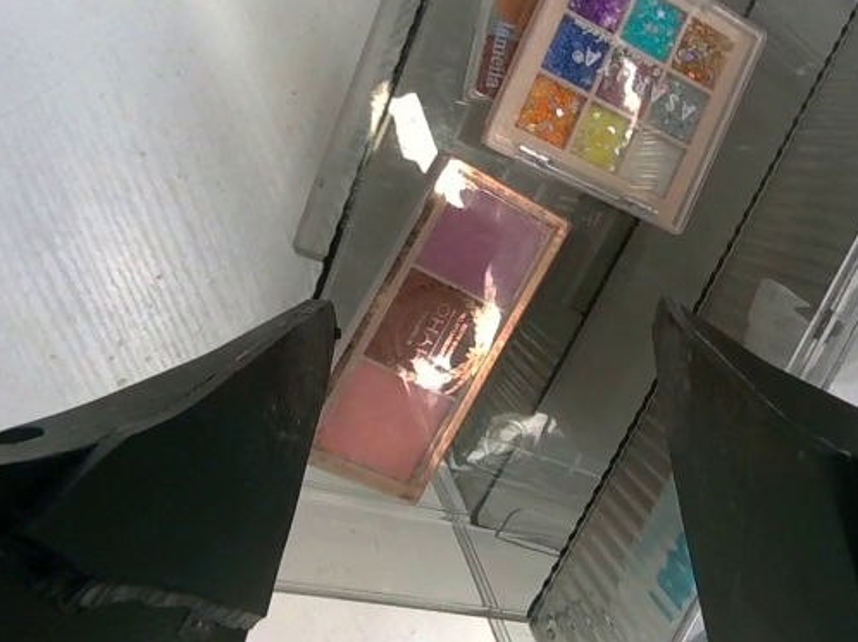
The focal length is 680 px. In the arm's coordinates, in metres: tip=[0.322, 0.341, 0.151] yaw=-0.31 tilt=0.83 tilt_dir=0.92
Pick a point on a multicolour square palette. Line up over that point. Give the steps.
Multicolour square palette: pixel (629, 74)
Where the gripper would land: (431, 271)
Error right in the picture ≈ 0.059 m
Error up in the picture ≈ 0.060 m
Picture right, in the arm's axes = (cos(yaw), sin(yaw)) = (cos(-0.31), sin(-0.31)) = (0.952, -0.305)
Picture up, in the arm's axes = (-sin(yaw), cos(yaw)) = (0.305, 0.952)
Move = error right × picture right + error up × picture up = 0.059 × (0.952, -0.305) + 0.060 × (0.305, 0.952) = (0.074, 0.039) m
New position = tip + move = (0.322, 0.341) + (0.074, 0.039) = (0.396, 0.380) m
Length of the move = √(0.074² + 0.039²) = 0.084 m
Lined up already (within 0.02 m)? 0.084 ≥ 0.02, so no
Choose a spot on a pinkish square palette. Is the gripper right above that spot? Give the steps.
Pinkish square palette: pixel (429, 338)
Where the gripper would land: (431, 271)
Error right in the picture ≈ 0.000 m
Error up in the picture ≈ -0.022 m
Picture right, in the arm's axes = (cos(yaw), sin(yaw)) = (cos(-0.31), sin(-0.31)) = (0.952, -0.305)
Picture up, in the arm's axes = (-sin(yaw), cos(yaw)) = (0.305, 0.952)
Move = error right × picture right + error up × picture up = 0.000 × (0.952, -0.305) + (-0.022) × (0.305, 0.952) = (-0.007, -0.021) m
New position = tip + move = (0.322, 0.341) + (-0.007, -0.021) = (0.315, 0.320) m
Length of the move = √((-0.007)² + (-0.021)²) = 0.022 m
Lined up (within 0.02 m)? 0.022 ≥ 0.02, so no
